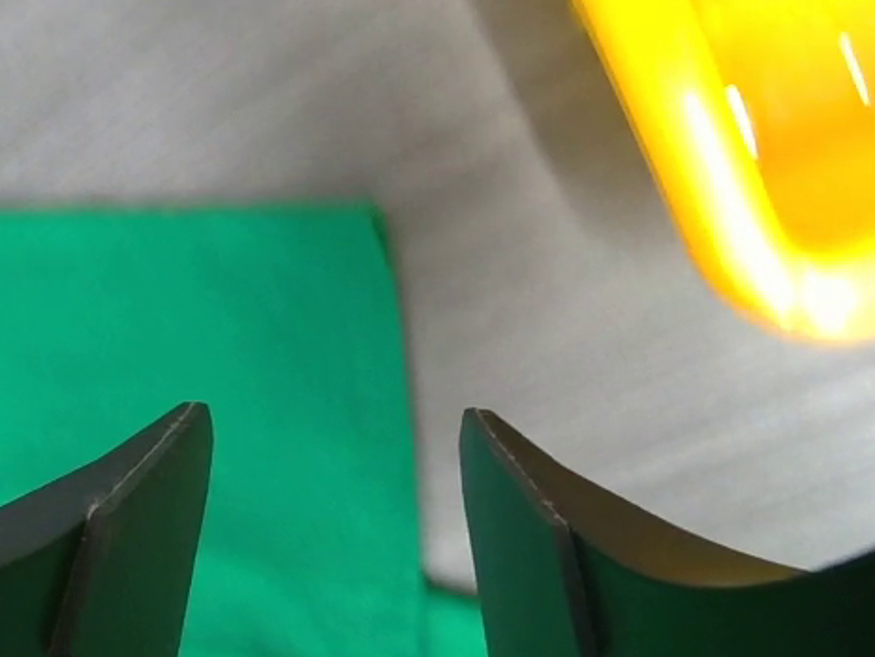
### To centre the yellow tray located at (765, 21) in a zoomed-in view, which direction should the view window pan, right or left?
Right.

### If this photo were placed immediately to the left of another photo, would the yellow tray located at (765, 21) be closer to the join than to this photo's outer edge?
Yes.

